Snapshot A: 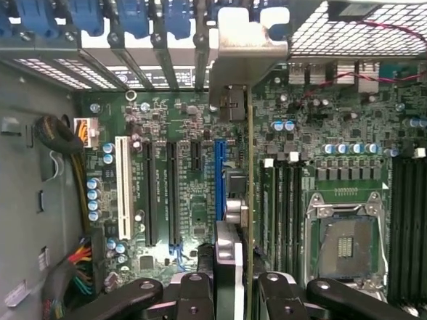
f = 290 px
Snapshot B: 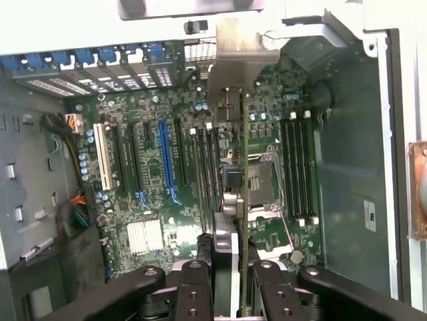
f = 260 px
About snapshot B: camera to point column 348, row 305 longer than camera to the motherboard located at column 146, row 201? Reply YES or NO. NO
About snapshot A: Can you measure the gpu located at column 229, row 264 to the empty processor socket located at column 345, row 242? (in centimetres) 19.0 centimeters
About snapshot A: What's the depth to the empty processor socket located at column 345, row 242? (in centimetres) 26.1 centimeters
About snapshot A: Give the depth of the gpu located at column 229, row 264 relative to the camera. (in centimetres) 11.5 centimeters
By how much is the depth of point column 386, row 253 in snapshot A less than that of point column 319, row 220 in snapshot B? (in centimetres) 11.4 centimeters
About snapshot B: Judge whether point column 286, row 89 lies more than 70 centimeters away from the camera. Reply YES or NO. NO
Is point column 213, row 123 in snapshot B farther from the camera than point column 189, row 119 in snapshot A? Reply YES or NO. YES
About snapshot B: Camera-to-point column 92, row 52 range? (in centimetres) 22.7 centimeters
